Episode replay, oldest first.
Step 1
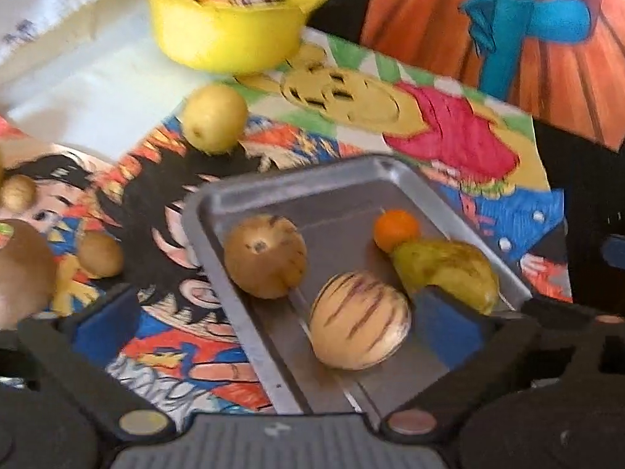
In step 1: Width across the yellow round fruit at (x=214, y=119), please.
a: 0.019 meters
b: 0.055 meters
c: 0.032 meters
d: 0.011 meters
b: 0.055 meters
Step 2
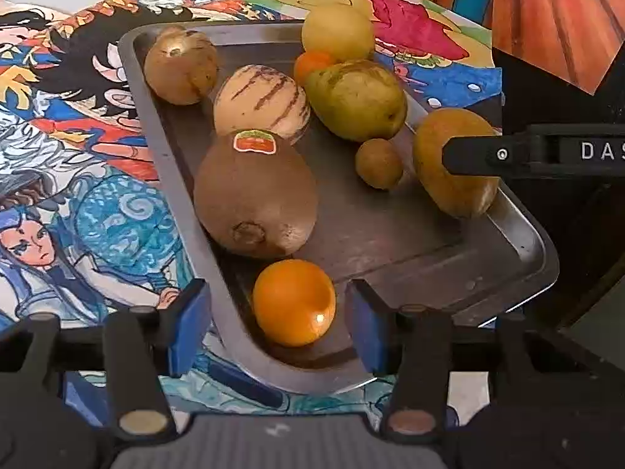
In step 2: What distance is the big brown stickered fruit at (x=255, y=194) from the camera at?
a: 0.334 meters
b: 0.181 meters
b: 0.181 meters
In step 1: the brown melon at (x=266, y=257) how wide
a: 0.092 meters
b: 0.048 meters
b: 0.048 meters
